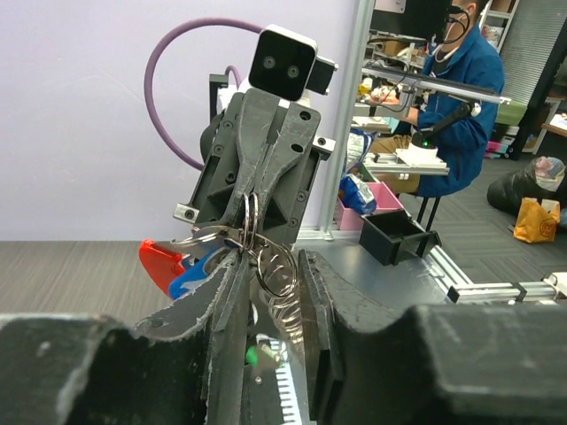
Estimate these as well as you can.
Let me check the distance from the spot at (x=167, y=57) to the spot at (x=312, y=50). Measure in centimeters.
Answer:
53.0
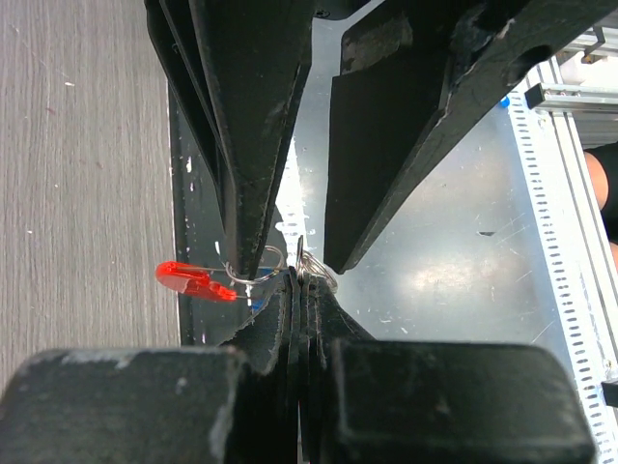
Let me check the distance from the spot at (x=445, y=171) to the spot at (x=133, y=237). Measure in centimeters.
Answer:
38.1
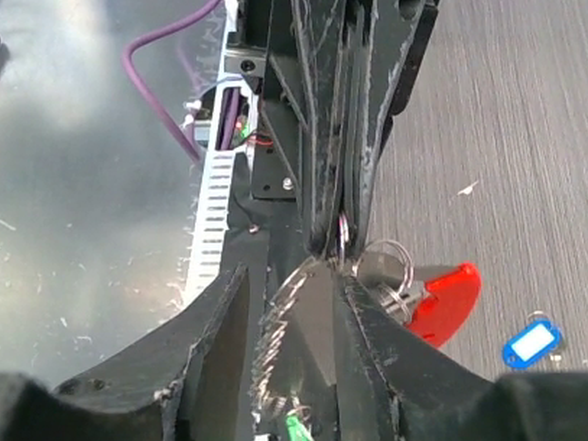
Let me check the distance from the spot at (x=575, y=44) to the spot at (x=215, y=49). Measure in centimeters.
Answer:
37.0
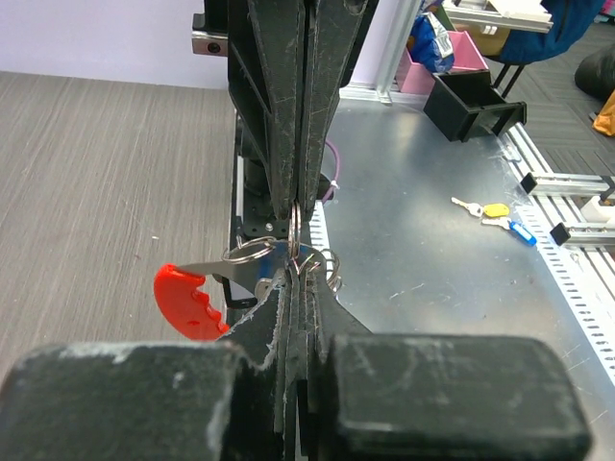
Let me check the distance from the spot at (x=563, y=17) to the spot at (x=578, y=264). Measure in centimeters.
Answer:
96.1
